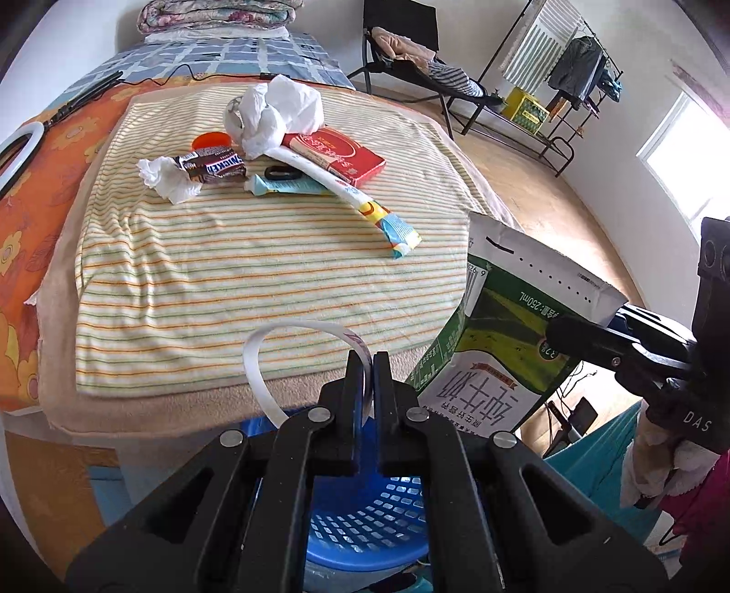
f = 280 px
What's the distance to the bunched white plastic bag at pixel (274, 112) from the camera position? Answer in meters. Answer in a sentence. -> It's 0.231 m away.
From the camera, how far is the crumpled tissue at pixel (167, 176)? Answer in meters. Answer in a sentence. -> Its depth is about 0.187 m.
Which has more distance from the camera: the soft striped towel at pixel (228, 274) or the spot at pixel (180, 460)? Answer in a sentence. -> My answer is the soft striped towel at pixel (228, 274).
What distance is the pale tube at pixel (283, 185) from the camera at? Answer in meters. Tell me briefly. -> Approximately 0.260 m.
Checking: how far is the thin white plastic strip at pixel (254, 368) from my camera right now? Answer in meters. Answer in a sentence. -> It's roughly 0.118 m from the lens.
depth from camera for the flat red box at pixel (342, 155)
Answer in meters. Tell me briefly. -> Maybe 0.307 m.
Estimate depth: the spot at pixel (166, 393). Answer in meters. Tell me briefly. -> Roughly 0.141 m from the viewpoint.
